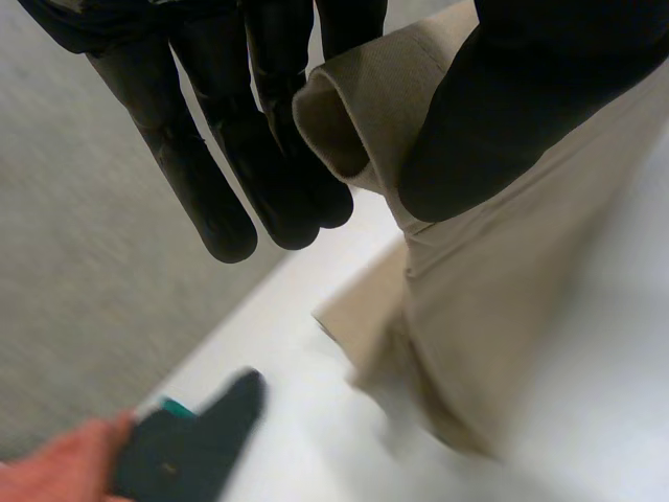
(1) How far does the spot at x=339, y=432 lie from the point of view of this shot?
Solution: around 36.0 cm
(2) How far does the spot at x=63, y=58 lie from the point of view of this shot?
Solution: around 60.3 cm
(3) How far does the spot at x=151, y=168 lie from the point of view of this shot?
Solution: around 67.2 cm
